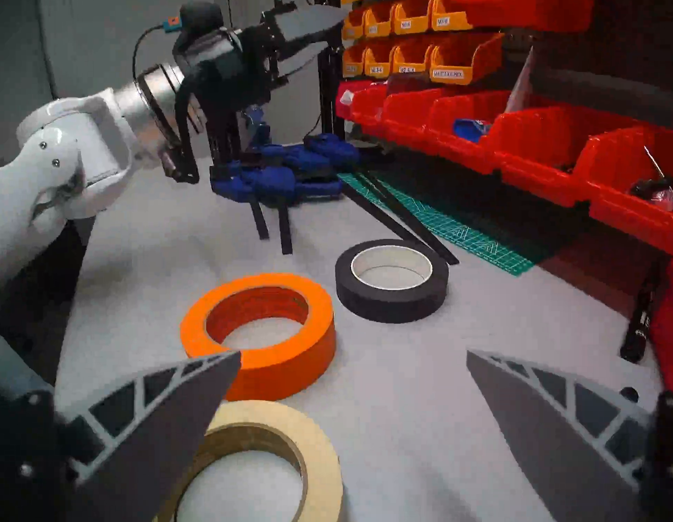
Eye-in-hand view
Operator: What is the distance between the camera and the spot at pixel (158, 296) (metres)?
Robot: about 0.353 m
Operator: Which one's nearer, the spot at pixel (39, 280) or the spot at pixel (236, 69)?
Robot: the spot at pixel (236, 69)
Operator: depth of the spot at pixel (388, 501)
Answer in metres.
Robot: about 0.175 m
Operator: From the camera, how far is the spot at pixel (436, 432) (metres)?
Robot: about 0.208 m
